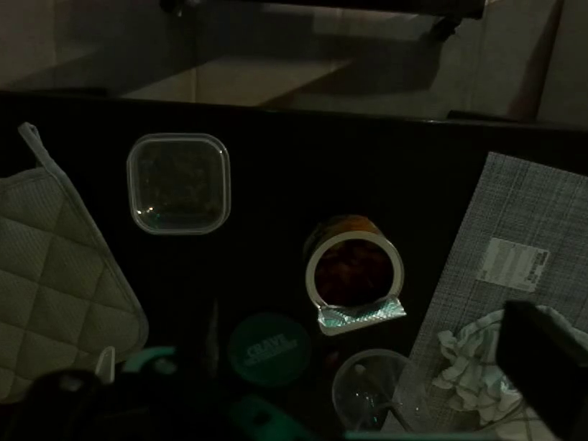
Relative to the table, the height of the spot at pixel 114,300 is 0.7 in.
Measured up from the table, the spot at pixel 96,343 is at 0.8 in.
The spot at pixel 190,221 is 0.7 in above the table.
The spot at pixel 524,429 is 1.3 in above the table.
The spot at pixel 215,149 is 1.0 in above the table.
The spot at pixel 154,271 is 0.0 in above the table.
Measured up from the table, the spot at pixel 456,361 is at 0.6 in.
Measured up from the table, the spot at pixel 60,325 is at 0.7 in.
